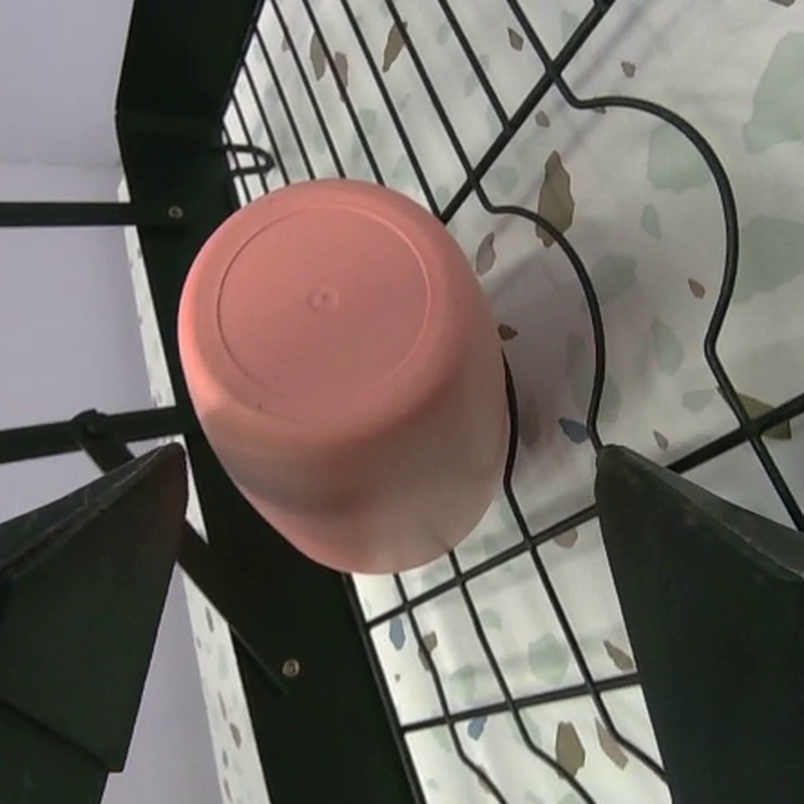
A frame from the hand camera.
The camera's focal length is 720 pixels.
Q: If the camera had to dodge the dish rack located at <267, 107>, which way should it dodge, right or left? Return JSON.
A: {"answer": "right"}
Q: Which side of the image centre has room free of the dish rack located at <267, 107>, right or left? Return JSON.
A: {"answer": "right"}
